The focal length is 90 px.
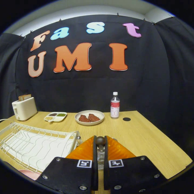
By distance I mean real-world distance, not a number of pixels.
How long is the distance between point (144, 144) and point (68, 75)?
29.19 inches

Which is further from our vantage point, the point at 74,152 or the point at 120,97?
the point at 120,97

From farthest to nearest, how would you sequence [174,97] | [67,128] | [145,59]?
[145,59], [174,97], [67,128]

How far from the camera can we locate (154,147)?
0.770 feet

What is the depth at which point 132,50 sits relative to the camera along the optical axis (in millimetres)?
628

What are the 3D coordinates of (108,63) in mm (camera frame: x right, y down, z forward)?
(90, -310, 666)

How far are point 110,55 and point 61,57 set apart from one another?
423 mm

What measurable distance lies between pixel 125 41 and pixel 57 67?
2.183 ft

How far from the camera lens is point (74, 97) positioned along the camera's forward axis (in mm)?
731

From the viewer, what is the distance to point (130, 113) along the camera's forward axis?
0.64 meters

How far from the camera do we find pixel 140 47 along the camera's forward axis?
61.5cm

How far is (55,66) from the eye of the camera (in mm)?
686

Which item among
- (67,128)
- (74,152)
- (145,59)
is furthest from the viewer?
(145,59)

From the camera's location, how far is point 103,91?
0.71 metres

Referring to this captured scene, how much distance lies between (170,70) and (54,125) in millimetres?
1037

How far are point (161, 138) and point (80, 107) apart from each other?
2.126 feet

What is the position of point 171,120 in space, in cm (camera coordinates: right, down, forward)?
(63.6, 21.7, 52.4)

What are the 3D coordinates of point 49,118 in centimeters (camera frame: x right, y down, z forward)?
(-31.7, 16.0, 51.3)

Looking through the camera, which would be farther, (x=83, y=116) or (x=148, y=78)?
(x=148, y=78)

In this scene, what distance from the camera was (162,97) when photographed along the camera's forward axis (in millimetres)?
668

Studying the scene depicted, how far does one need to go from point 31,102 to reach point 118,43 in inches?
35.95

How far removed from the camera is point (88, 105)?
738mm
